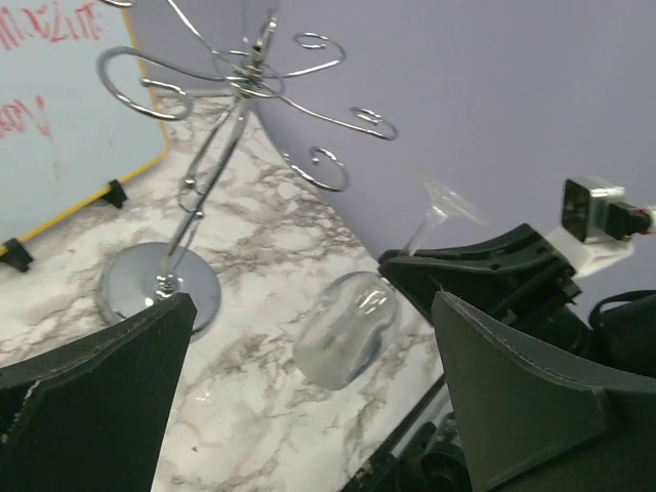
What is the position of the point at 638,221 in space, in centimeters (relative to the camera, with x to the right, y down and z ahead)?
(20.2, -1.9, 26.1)

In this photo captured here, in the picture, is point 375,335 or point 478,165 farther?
point 478,165

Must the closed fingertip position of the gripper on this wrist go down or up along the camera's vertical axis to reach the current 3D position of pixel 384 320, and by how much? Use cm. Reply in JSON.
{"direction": "down", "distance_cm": 3.4}

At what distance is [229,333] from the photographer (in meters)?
0.525

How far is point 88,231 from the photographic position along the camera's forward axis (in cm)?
51.3

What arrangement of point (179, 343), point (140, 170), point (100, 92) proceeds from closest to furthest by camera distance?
point (179, 343) < point (100, 92) < point (140, 170)

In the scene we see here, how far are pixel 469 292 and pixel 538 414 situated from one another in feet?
0.740

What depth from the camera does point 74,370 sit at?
81mm

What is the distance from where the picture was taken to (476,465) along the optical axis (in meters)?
0.108

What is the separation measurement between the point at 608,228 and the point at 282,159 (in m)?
0.646

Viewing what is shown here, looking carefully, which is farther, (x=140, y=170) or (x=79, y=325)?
(x=140, y=170)

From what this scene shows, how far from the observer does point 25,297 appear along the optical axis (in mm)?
430

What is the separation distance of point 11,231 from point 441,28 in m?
0.641

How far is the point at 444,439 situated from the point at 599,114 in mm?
461

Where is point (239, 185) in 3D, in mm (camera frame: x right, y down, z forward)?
(-163, -117, 713)

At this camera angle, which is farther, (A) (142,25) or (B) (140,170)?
(A) (142,25)

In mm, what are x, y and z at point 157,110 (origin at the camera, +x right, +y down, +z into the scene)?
(-261, -211, 599)

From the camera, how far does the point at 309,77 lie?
80.3 centimetres

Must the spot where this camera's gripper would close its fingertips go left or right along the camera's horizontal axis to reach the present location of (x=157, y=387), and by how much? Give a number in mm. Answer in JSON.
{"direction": "left", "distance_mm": 45}

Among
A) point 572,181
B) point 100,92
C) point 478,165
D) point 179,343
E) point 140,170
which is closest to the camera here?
point 179,343

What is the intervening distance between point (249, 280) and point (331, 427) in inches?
9.24

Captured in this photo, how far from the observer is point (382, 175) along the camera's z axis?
0.764 meters

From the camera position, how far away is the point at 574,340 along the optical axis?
0.982ft

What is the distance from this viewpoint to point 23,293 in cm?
43.0

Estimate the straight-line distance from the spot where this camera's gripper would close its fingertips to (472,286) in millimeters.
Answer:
178

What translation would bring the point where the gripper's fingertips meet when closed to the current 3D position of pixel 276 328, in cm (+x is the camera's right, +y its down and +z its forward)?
(-7.1, 9.0, 41.8)

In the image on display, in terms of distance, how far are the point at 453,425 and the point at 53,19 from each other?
0.644 metres
